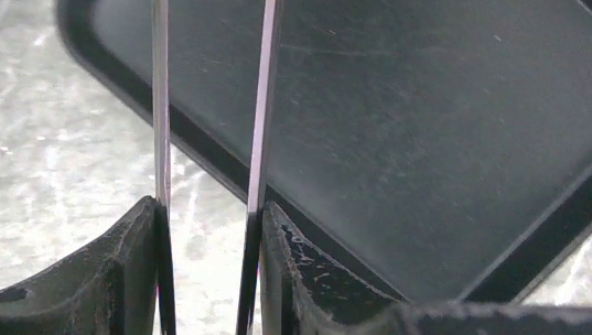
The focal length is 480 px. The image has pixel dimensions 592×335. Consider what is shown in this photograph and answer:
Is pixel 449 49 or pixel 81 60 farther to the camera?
pixel 449 49

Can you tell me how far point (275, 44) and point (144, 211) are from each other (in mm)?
197

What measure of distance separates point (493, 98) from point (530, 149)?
0.042 metres

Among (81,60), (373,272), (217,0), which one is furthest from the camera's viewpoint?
(373,272)

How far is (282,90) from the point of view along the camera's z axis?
30.4cm

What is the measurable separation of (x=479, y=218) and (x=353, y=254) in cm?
8.6

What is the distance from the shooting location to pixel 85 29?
0.278 m

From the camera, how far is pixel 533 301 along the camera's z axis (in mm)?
350

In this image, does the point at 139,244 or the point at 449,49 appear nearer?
the point at 139,244

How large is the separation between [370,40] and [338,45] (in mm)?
20

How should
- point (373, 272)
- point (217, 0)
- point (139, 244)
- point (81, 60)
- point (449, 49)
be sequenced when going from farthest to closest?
point (373, 272) > point (449, 49) > point (217, 0) > point (81, 60) > point (139, 244)

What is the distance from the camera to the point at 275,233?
112mm

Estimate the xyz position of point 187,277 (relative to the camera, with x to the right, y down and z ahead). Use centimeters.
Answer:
(-7.5, 7.6, 32.5)

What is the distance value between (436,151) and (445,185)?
0.024 metres

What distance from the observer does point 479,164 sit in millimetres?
326

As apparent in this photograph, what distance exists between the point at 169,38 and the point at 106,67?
44mm

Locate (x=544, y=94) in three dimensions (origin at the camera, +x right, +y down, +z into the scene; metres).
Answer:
(0.155, -0.047, 0.321)

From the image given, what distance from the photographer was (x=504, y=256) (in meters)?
0.340

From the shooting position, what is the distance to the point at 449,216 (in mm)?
332

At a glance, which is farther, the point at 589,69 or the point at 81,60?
the point at 589,69

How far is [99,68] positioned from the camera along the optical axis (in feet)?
0.890

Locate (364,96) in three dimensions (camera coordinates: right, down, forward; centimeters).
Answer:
(4.2, -4.6, 31.0)

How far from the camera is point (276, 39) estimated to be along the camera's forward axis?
0.973 ft
